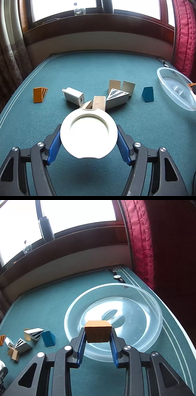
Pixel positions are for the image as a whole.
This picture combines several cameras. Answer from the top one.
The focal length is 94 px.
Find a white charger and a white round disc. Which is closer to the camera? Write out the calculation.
White charger: at (73, 96), depth ≈ 19.8 cm
White round disc: at (88, 133), depth ≈ 10.2 cm
Comparison: 10.2 < 19.8
Closer to the camera: white round disc
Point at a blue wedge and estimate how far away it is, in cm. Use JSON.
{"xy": [148, 94], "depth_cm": 20.1}
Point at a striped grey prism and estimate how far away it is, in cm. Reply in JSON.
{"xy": [116, 98], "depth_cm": 18.4}
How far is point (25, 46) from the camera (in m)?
0.474
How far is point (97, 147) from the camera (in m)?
0.090
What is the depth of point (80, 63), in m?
0.377
